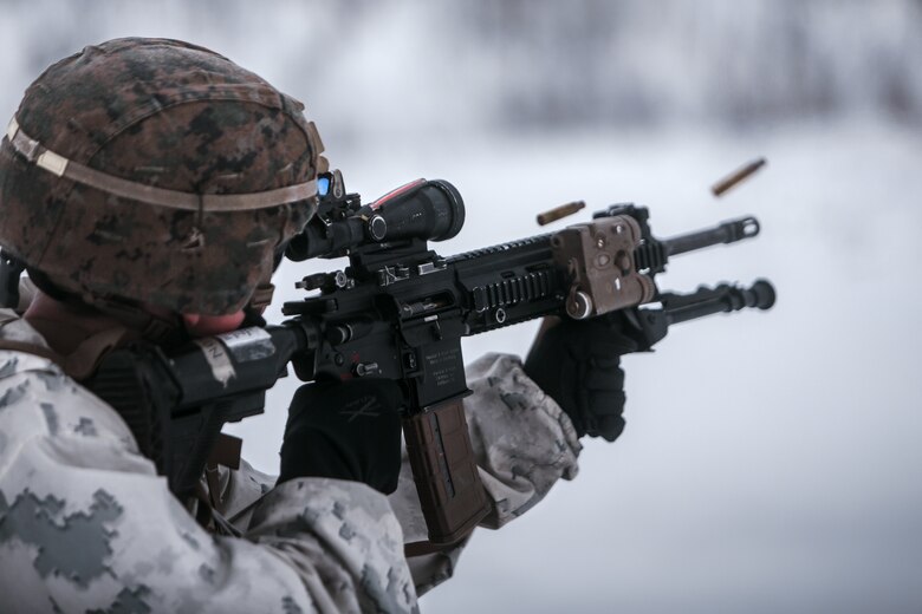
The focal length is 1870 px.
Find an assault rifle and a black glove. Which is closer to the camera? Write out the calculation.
Assault rifle: at (411, 327), depth ≈ 141.5 cm
Black glove: at (344, 432), depth ≈ 124.7 cm
Depths: 124.7 < 141.5
Closer to the camera: black glove
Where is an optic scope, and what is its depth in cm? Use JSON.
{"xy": [377, 219], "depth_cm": 137.4}
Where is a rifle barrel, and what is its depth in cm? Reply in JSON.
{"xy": [713, 236], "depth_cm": 169.4}
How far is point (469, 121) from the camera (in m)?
2.096
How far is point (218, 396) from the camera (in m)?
1.158
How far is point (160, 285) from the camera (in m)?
1.139
